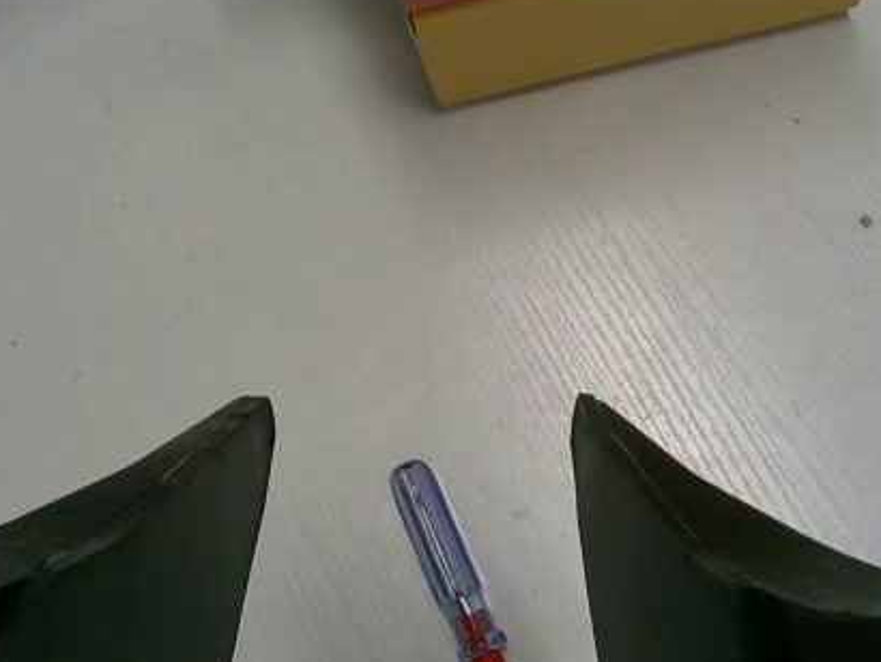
> If you cut the photo in half but wanted to keep the part of the yellow drawer at <650, 13>, which half would you keep, left or right?
a: left b: right
b: right
> Pulling the yellow drawer at <650, 13> toward the side edge of the photo it's farthest from: left or right?
a: left b: right
a: left
